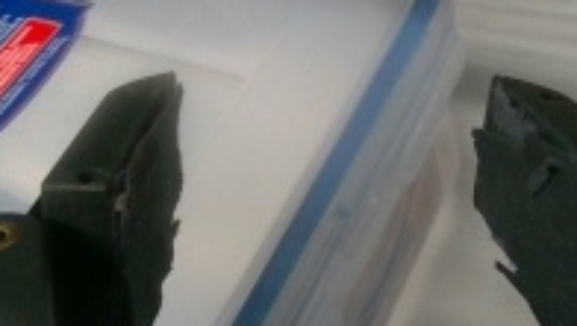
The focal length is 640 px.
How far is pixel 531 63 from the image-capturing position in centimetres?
18.7

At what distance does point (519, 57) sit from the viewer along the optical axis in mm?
190

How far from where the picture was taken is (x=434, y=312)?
0.158 m

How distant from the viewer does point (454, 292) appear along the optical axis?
15.9 cm

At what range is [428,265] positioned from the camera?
0.164 meters

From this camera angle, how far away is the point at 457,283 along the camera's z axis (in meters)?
0.159

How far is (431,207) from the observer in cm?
17.1
